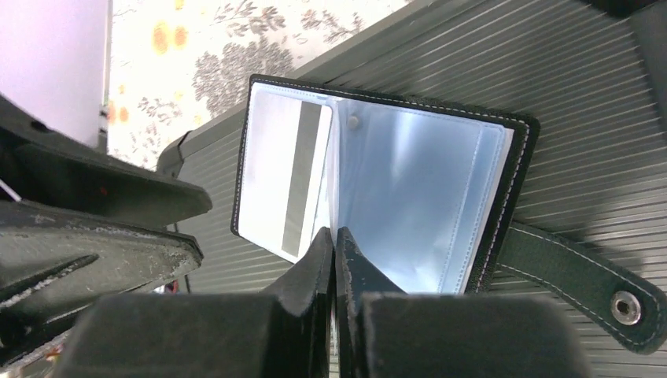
Along the approach axis, how far is the wallet at column 395, row 167 ahead of the jaws? Measure in cm. Reply in plain English.
I'd say 2.5 cm.
Based on this wrist cam shot, is the wallet at column 395, row 167 left of where the TCP is now?
no
